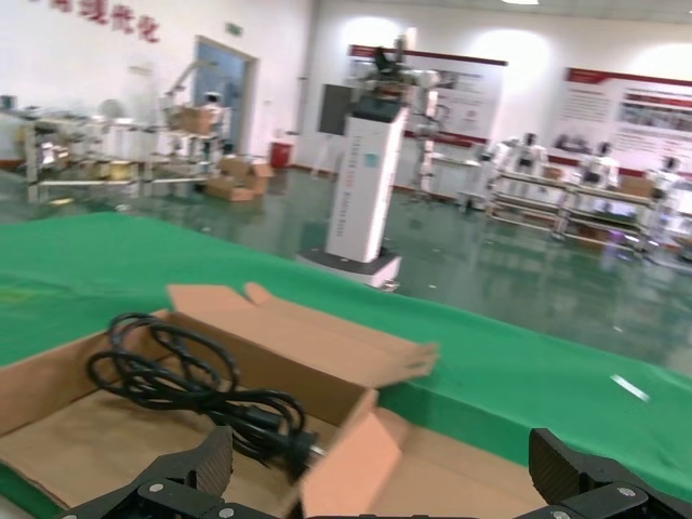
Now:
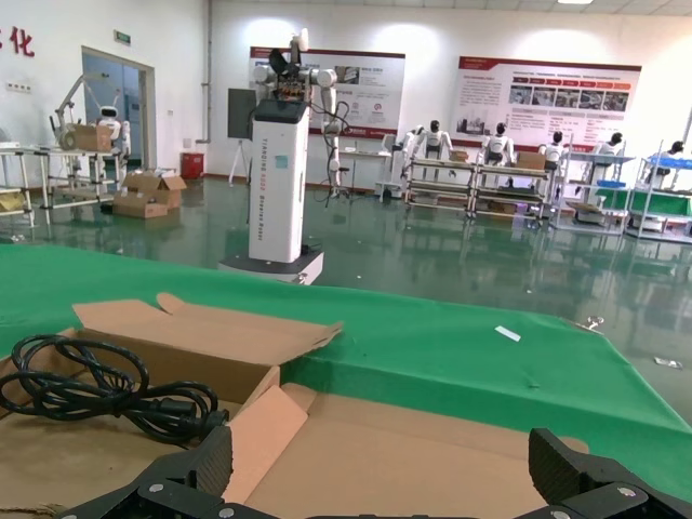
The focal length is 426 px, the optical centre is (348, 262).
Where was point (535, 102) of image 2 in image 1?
[649, 123]
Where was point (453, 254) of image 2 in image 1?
[532, 276]
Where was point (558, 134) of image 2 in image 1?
[671, 160]
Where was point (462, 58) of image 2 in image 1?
[570, 70]
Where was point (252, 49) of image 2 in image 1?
[352, 47]
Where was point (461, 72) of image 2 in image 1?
[567, 85]
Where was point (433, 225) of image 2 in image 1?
[514, 243]
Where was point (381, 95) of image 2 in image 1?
[476, 102]
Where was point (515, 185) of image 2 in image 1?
[612, 211]
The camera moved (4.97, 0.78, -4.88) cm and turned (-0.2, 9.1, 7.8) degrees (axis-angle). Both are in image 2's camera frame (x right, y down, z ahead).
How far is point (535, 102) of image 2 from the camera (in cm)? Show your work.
Same point in image 1: (649, 123)
Lens distortion: small
With the camera's turn undone = (649, 123) rotated by (0.2, -9.1, -7.8) degrees = (539, 102)
Parallax in x = 539 - 535 = 4 px, too small to triangulate
Depth by eye ≈ 600.8 cm
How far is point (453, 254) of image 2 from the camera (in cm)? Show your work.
Same point in image 1: (532, 276)
Lens distortion: small
With the camera's turn undone = (532, 276) rotated by (0.2, -9.1, -7.8) degrees = (457, 254)
Parallax in x = 457 - 453 = 4 px, too small to triangulate
Depth by eye ≈ 413.3 cm
